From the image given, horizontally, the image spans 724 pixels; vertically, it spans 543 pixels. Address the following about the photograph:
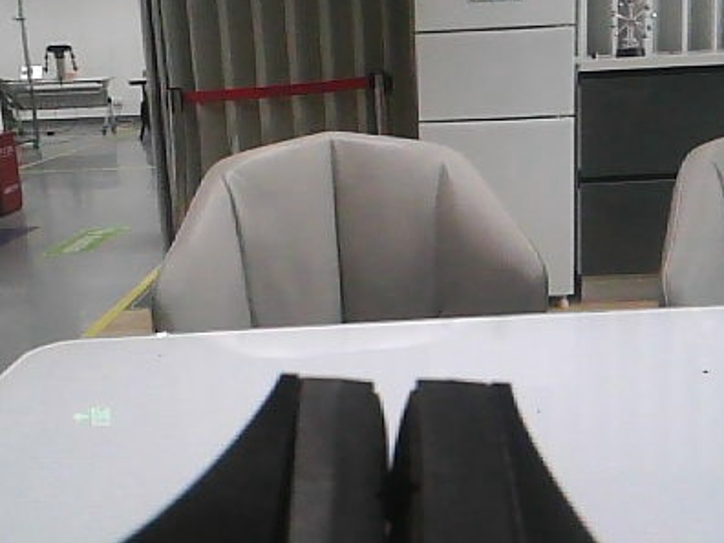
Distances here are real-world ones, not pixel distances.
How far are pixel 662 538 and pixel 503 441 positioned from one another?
455mm

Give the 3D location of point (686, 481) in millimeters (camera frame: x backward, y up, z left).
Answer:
(-568, -133, -206)

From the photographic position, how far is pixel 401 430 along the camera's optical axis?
110mm

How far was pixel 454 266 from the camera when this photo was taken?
44.83 inches

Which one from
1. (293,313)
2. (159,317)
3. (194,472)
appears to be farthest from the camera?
(293,313)

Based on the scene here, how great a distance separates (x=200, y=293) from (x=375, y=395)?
0.984 metres

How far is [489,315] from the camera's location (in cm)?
111.3

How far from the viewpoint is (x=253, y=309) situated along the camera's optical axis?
114.0 cm

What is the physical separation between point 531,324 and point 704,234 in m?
0.293

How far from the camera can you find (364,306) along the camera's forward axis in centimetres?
118.6

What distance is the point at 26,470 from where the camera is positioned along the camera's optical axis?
64.8 centimetres

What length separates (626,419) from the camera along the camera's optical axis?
664mm

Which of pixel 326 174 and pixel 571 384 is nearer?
pixel 571 384

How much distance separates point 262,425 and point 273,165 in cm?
108.5

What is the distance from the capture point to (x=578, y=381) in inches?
29.18

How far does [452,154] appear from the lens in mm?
1203

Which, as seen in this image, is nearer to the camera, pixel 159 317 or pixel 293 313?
pixel 159 317

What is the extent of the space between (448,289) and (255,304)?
0.247 metres

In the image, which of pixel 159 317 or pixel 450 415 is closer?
pixel 450 415

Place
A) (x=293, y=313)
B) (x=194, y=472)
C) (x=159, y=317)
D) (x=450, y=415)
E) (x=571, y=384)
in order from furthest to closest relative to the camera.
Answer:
(x=293, y=313), (x=159, y=317), (x=571, y=384), (x=194, y=472), (x=450, y=415)

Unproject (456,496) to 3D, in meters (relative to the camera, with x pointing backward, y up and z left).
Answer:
(-0.090, -0.022, -0.009)

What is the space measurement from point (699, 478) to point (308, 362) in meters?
0.369

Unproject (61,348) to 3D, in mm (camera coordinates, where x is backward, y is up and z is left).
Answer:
(-904, -75, 296)
